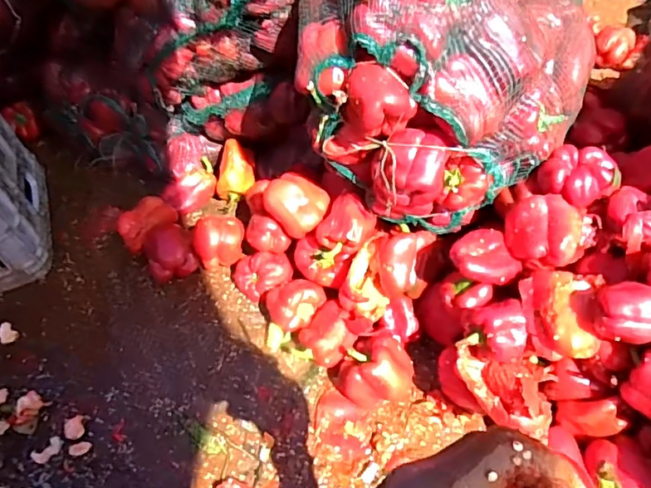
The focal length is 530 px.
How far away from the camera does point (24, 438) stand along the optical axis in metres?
0.784

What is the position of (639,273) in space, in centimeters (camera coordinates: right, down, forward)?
(38.6, 3.6, 65.1)

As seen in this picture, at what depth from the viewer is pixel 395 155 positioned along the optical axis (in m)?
0.690

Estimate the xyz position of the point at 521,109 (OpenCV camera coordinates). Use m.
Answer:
(0.246, -0.168, 0.666)

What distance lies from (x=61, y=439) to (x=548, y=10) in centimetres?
91.8

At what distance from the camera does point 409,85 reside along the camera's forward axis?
24.91 inches

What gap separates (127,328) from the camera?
2.971ft

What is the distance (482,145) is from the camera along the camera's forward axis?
678mm

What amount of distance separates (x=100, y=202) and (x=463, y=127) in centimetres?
80.5

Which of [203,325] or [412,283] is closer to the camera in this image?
[412,283]

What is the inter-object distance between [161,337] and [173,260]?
132 mm

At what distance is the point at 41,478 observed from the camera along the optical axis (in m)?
0.746

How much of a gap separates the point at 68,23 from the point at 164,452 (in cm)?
98.1

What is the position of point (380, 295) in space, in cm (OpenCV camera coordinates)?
(8.6, 7.9, 82.1)

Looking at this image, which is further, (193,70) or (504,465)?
(193,70)

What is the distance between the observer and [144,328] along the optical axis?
0.899 meters

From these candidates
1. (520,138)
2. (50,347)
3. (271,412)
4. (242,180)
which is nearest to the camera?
(520,138)

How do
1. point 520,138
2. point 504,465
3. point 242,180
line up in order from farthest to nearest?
point 242,180, point 520,138, point 504,465

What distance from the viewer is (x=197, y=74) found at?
946 millimetres

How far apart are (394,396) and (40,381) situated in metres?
0.559

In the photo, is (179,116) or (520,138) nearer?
(520,138)

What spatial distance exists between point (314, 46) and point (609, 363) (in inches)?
21.09

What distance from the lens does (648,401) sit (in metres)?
0.589
